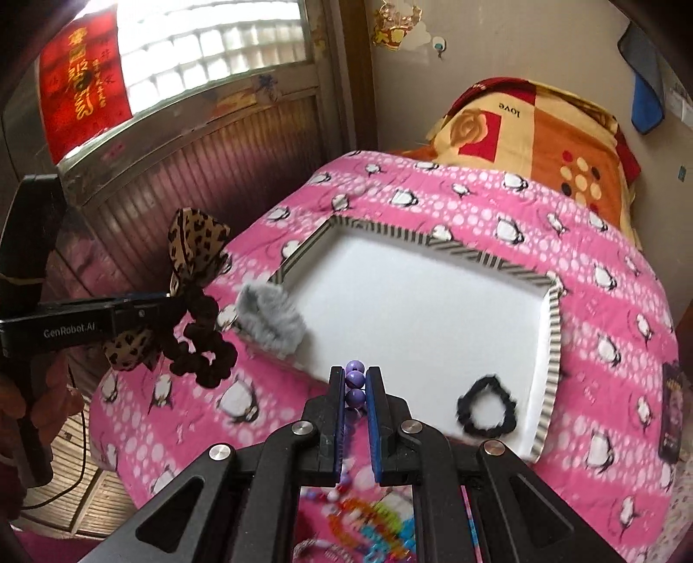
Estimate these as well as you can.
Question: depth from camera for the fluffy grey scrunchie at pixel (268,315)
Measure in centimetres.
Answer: 24.9 cm

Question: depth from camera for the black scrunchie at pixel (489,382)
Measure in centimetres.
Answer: 22.4 cm

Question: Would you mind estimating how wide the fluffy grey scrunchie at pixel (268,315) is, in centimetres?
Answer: 5.4 cm

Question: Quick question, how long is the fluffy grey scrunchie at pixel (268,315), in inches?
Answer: 3.1 in

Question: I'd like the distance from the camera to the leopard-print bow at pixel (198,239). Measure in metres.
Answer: 0.169 m

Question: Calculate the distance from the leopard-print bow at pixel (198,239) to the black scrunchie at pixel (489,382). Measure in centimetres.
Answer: 27.9 cm

